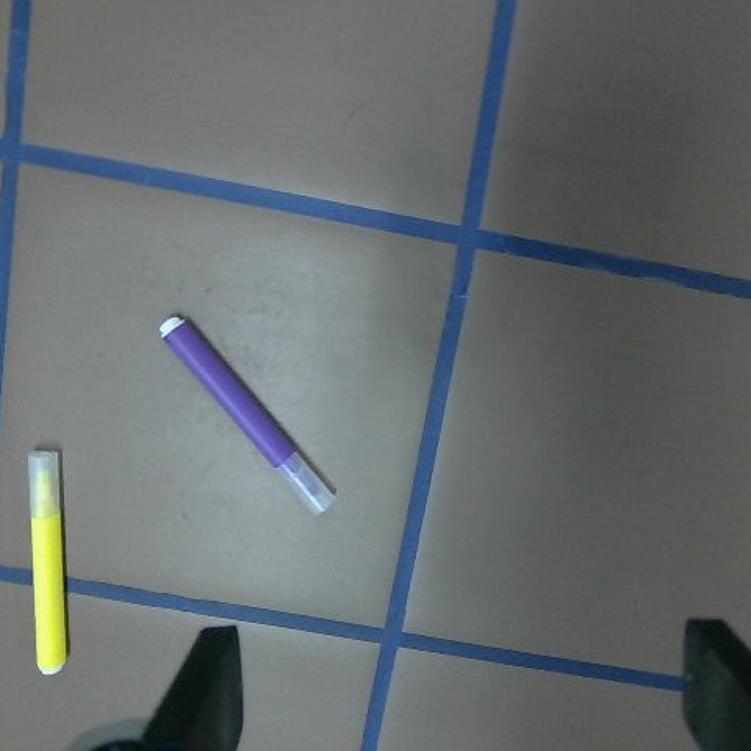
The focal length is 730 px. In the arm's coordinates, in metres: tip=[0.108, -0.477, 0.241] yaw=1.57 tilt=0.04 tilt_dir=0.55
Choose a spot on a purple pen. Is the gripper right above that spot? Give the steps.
Purple pen: pixel (183, 337)
Going straight down, the gripper lands at: (417, 414)
Offset right in the image ~ -0.124 m
Offset up in the image ~ 0.048 m
Image right, in the arm's axes = (cos(yaw), sin(yaw)) = (cos(1.57), sin(1.57)) = (0.001, 1.000)
Image up, in the arm's axes = (-sin(yaw), cos(yaw)) = (-1.000, 0.001)
Move = offset right * image right + offset up * image up = -0.124 * (0.001, 1.000) + 0.048 * (-1.000, 0.001) = (-0.048, -0.124) m
Target = tip + move = (0.108, -0.477) + (-0.048, -0.124) = (0.060, -0.601) m
Distance to move = sqrt((-0.048)**2 + (-0.124)**2) = 0.133 m
Lined up (within 0.02 m)? 0.133 >= 0.02, so no
